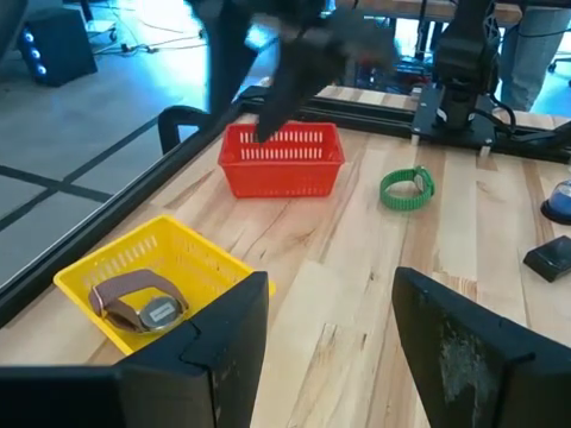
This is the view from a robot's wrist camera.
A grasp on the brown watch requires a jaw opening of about 6.6 centimeters.
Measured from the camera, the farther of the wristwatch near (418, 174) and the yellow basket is the wristwatch.
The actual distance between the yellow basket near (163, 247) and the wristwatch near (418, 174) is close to 32.6 centimeters.
